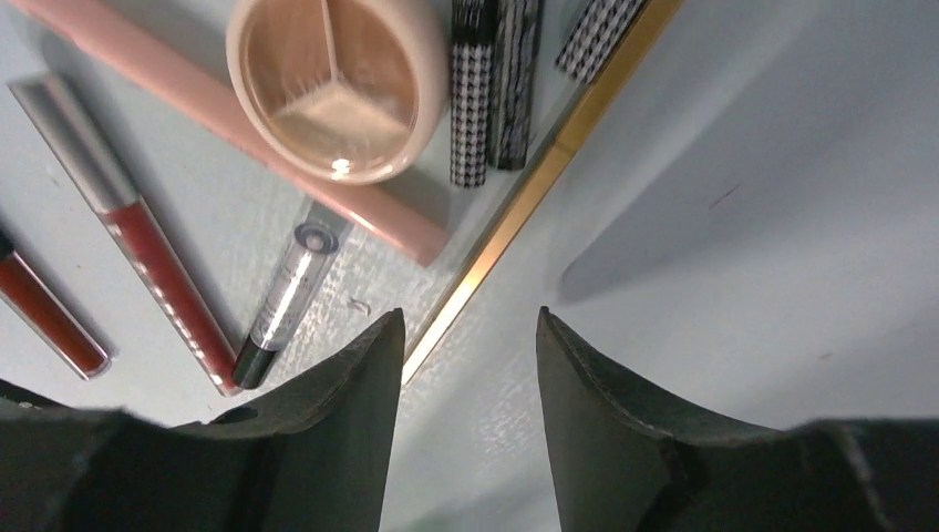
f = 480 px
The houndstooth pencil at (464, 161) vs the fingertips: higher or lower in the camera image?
The houndstooth pencil at (464, 161) is higher in the camera image.
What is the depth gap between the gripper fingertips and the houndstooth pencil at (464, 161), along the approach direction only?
1.6 cm from the fingertips.
